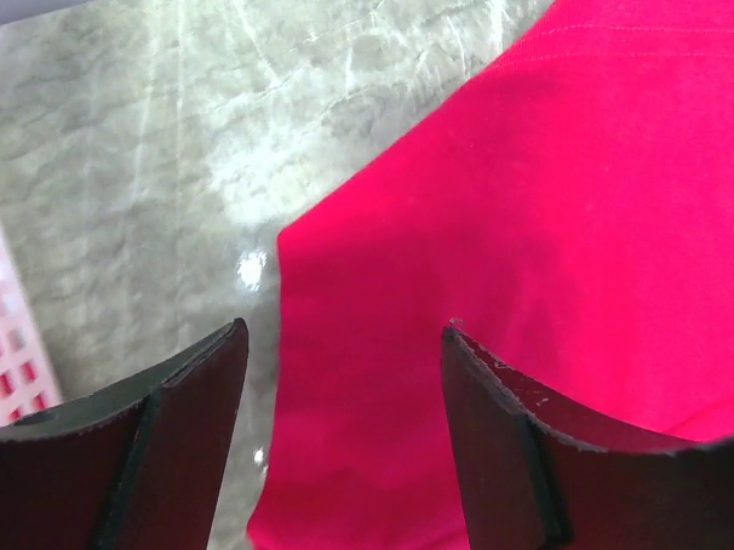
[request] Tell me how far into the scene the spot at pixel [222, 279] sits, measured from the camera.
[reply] ~16.0 cm
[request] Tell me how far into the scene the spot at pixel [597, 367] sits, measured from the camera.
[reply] ~15.8 cm
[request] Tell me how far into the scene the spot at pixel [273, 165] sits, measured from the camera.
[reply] ~15.5 cm
